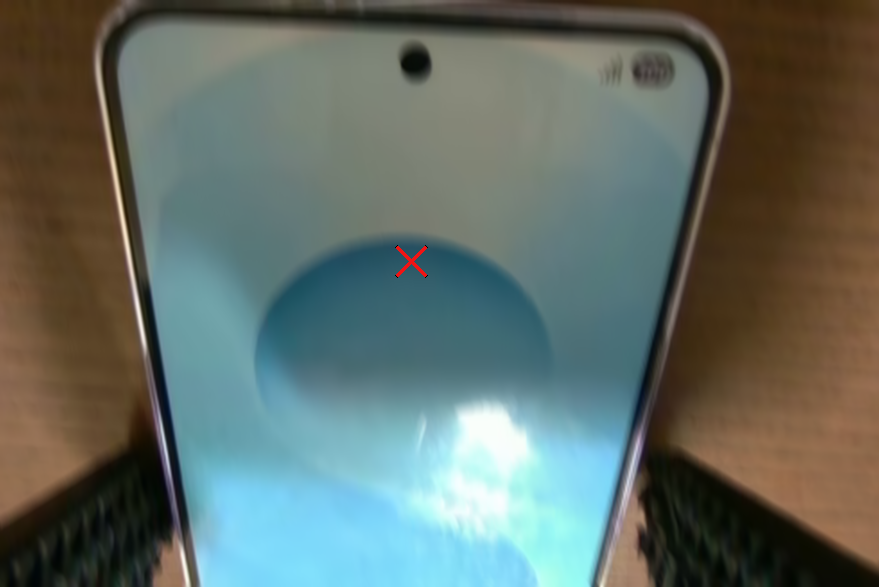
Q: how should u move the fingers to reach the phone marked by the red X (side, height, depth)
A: Seen from the gripper's frame, the fingertips reach the phone marked by the red X by moving 0.0 inches to the right, 1.6 inches up and 0.1 inches back.
